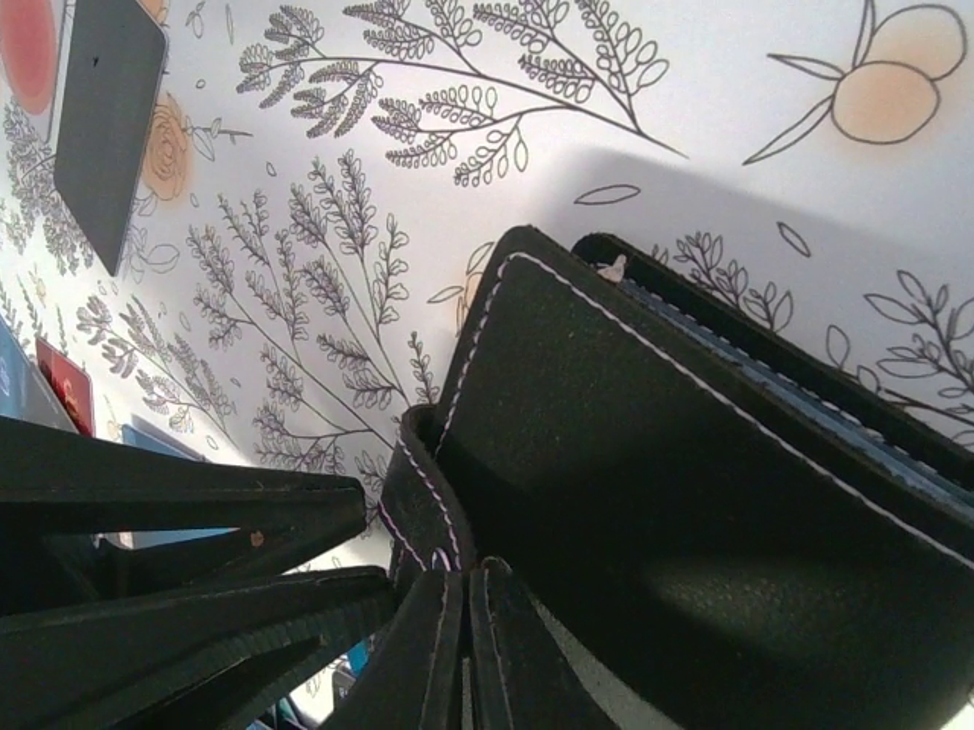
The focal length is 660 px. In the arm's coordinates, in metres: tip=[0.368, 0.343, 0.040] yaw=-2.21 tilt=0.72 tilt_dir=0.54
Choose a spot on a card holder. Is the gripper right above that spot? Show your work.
Card holder: at (793, 563)
Where the gripper would land: (578, 536)
Gap right in the image ≈ 0.040 m
Gap up in the image ≈ 0.016 m, after correcting for the viewing angle (in raw pixels, the point is below the landing spot)
Image right, in the arm's axes = (cos(yaw), sin(yaw)) = (cos(-2.21), sin(-2.21)) = (-0.597, -0.803)
Image up, in the arm's axes = (-sin(yaw), cos(yaw)) = (0.803, -0.597)
Move = gap right × image right + gap up × image up = 0.040 × (-0.597, -0.803) + 0.016 × (0.803, -0.597) = (-0.011, -0.042) m
Goal = tip + move = (0.368, 0.343) + (-0.011, -0.042) = (0.357, 0.301) m
Length of the move = √((-0.011)² + (-0.042)²) = 0.043 m
Lined up (within 0.02 m)? 0.043 ≥ 0.02, so no
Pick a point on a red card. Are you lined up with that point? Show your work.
Red card: at (72, 384)
Where the gripper would land: (578, 536)
Gap right in the image ≈ -0.233 m
Gap up in the image ≈ 0.000 m
Image right, in the arm's axes = (cos(yaw), sin(yaw)) = (cos(-2.21), sin(-2.21)) = (-0.597, -0.803)
Image up, in the arm's axes = (-sin(yaw), cos(yaw)) = (0.803, -0.597)
Move = gap right × image right + gap up × image up = -0.233 × (-0.597, -0.803) + 0.000 × (0.803, -0.597) = (0.139, 0.187) m
Goal = tip + move = (0.368, 0.343) + (0.139, 0.187) = (0.507, 0.530) m
Length of the move = √(0.139² + 0.187²) = 0.233 m
Lined up (within 0.02 m)? 0.233 ≥ 0.02, so no
